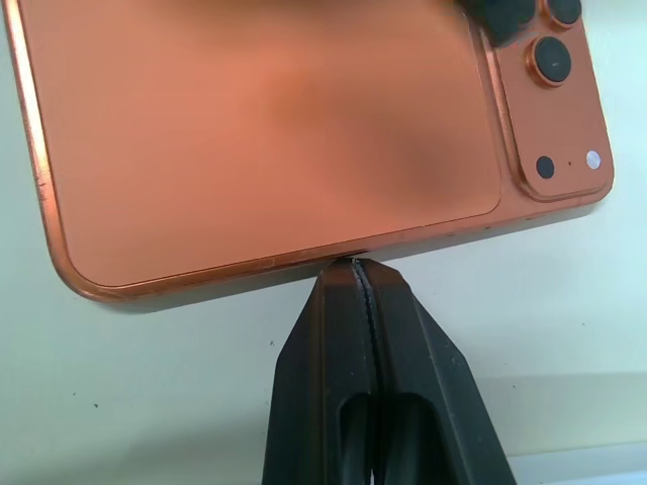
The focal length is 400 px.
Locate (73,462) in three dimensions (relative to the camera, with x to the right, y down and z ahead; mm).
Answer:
(-52, 47, 83)

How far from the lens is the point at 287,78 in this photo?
9.1 cm

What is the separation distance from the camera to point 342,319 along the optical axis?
70 millimetres

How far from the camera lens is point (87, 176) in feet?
0.258

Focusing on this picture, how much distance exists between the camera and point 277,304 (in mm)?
98

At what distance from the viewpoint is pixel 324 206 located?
0.295 ft

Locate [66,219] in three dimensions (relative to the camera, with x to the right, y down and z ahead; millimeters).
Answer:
(-50, -4, 78)

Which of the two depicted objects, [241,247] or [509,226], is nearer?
[241,247]

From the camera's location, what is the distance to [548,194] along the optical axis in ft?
0.353

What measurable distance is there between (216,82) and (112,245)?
0.041 metres

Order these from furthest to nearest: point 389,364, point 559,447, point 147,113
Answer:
point 559,447 > point 147,113 > point 389,364

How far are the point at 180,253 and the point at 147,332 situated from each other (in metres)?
0.024

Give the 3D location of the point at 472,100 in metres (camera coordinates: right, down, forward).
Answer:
(0.041, -0.037, 0.105)

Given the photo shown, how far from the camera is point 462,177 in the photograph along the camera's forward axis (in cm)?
10.2

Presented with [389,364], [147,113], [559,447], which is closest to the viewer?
[389,364]

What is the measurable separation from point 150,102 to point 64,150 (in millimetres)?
19

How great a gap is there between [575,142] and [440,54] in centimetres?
4.7

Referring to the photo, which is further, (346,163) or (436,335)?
(346,163)

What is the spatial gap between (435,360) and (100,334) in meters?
0.072

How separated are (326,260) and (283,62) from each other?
0.153ft

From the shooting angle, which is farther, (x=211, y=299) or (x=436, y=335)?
(x=211, y=299)

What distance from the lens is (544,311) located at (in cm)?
11.7

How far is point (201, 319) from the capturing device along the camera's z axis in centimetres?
9.4
